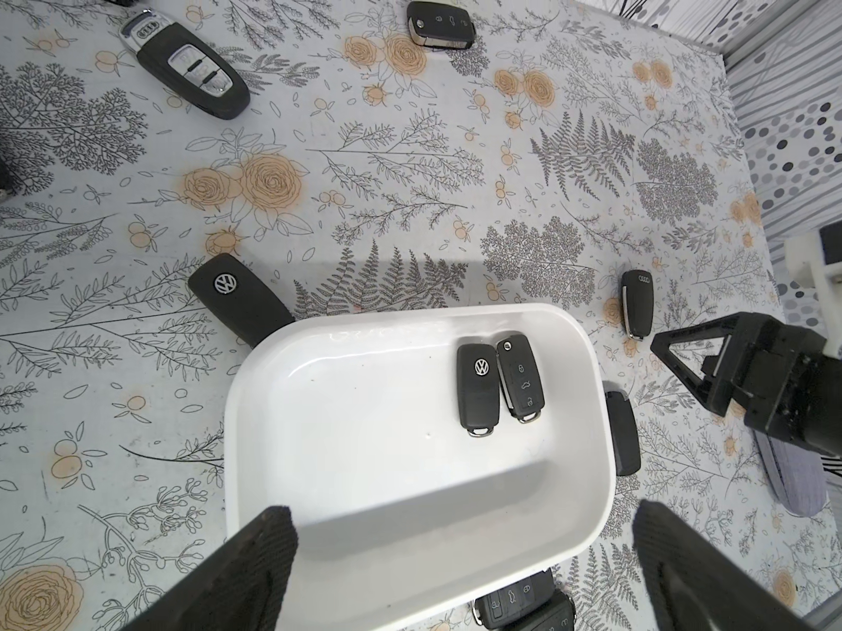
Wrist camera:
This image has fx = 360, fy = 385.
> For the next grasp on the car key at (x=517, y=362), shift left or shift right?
right
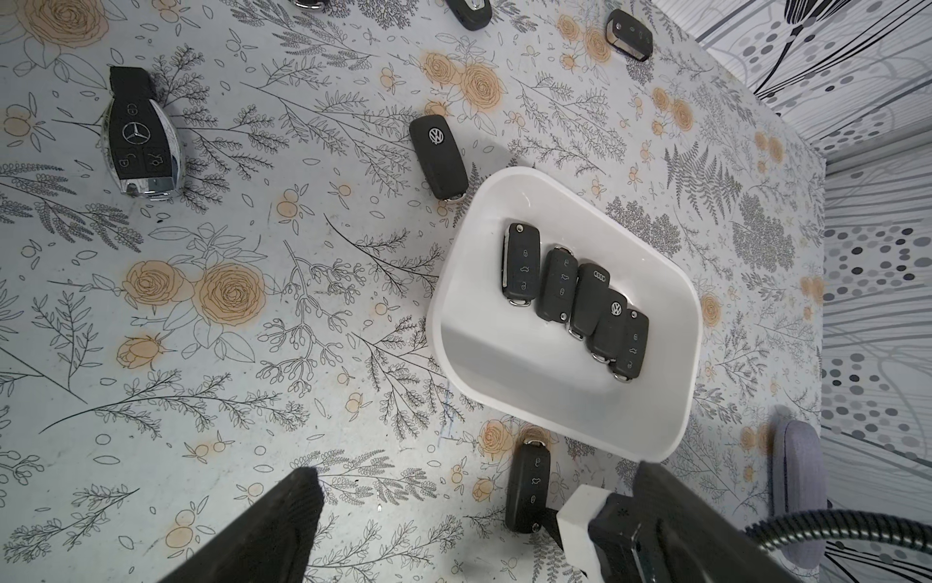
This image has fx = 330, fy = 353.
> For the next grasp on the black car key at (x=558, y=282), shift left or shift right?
right
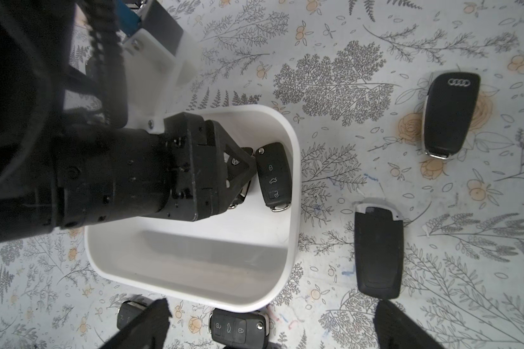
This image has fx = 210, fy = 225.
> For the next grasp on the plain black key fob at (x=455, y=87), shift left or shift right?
right
